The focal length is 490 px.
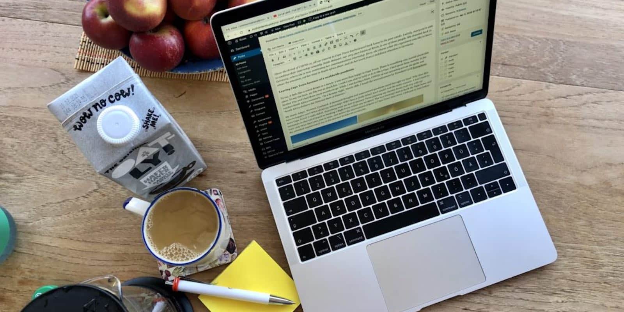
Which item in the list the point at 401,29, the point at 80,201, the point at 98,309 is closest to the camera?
the point at 98,309

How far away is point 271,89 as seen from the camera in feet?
2.03

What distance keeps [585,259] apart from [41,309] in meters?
0.69

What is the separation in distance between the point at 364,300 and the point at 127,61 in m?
0.50

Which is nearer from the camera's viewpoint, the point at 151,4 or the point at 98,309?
the point at 98,309

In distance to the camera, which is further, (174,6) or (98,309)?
(174,6)

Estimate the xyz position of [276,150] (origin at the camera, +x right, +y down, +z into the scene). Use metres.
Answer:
(-0.05, -0.01, 0.68)

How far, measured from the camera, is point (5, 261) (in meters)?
0.72

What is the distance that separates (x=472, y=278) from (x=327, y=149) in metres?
0.27

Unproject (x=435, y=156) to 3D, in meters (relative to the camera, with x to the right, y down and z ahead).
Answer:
(0.18, 0.00, 0.71)

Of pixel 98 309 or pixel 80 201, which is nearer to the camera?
pixel 98 309

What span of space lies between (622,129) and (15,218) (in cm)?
92

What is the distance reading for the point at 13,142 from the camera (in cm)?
75

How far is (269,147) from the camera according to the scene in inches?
26.6

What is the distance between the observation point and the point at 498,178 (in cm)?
70

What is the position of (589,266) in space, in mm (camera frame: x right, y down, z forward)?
(395, 158, 697)

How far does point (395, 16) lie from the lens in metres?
0.60

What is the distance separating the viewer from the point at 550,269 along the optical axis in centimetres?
70

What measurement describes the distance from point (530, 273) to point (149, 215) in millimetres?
536

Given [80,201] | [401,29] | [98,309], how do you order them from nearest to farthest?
[98,309]
[401,29]
[80,201]

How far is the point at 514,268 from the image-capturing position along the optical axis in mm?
684

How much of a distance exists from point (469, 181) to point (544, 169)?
128mm

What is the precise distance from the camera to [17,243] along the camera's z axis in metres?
0.72
